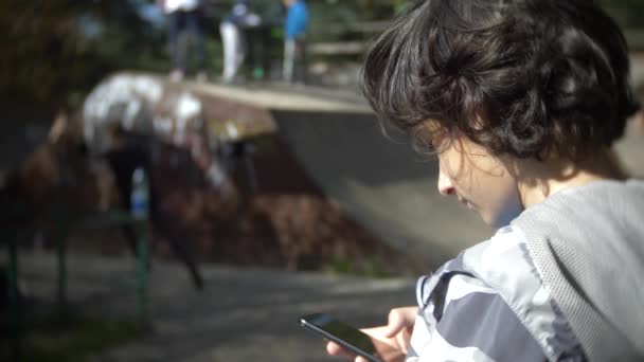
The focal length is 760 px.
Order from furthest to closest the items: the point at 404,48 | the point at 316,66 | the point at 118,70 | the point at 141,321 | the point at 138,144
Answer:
the point at 118,70
the point at 316,66
the point at 138,144
the point at 141,321
the point at 404,48

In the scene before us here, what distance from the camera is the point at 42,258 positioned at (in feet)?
22.3

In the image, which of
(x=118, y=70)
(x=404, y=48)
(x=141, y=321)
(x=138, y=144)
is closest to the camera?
(x=404, y=48)

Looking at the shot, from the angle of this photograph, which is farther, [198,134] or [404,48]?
[198,134]

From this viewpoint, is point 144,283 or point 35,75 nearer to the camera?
point 144,283

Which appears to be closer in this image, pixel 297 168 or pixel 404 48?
pixel 404 48

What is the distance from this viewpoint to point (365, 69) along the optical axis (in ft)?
4.37

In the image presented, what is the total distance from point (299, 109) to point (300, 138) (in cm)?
25

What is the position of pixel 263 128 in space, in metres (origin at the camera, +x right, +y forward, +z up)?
(-0.46, 5.96, 0.41)

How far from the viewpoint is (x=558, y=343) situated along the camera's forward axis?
0.98 metres

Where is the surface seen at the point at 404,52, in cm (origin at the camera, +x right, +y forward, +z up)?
(13, 125, 21)

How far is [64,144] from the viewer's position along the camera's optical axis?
7098mm

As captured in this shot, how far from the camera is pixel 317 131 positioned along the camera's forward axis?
5.59 metres

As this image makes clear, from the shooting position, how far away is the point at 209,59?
1263 cm

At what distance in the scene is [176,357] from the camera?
413 centimetres

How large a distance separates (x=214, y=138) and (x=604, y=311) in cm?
534

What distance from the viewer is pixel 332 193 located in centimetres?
567

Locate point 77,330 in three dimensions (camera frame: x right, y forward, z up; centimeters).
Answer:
(-147, 459, -90)

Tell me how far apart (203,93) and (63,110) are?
2873 mm

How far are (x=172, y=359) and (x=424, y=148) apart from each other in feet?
10.1

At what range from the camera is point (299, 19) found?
6.81 metres

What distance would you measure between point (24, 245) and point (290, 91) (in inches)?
110

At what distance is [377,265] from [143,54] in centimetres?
863
